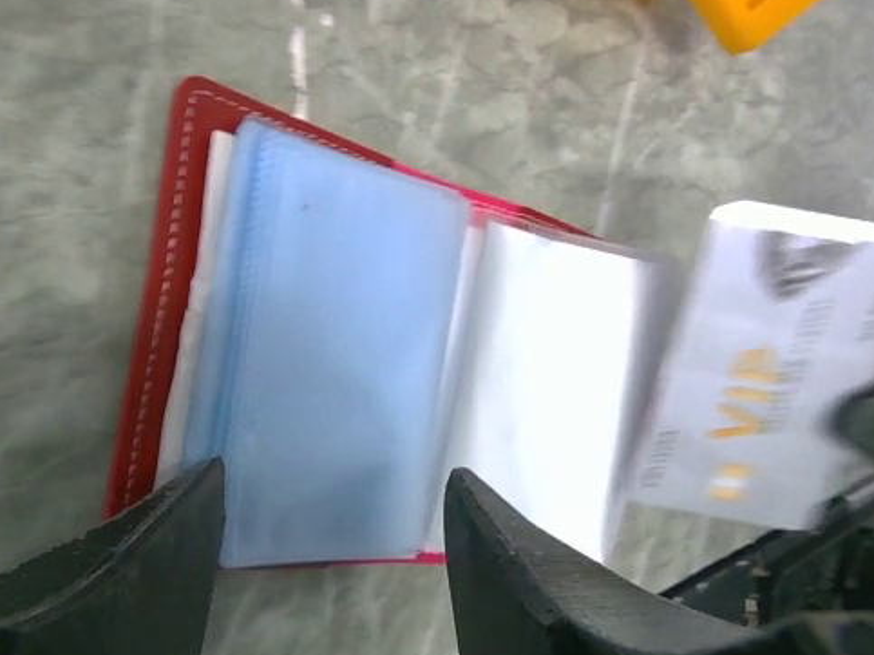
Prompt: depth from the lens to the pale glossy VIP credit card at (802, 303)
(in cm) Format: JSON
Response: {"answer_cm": 18.2}

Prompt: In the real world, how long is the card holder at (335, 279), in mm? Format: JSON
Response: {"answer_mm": 94}

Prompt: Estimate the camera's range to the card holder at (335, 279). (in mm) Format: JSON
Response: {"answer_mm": 163}

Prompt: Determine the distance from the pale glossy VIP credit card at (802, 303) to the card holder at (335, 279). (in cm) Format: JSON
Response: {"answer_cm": 12.2}

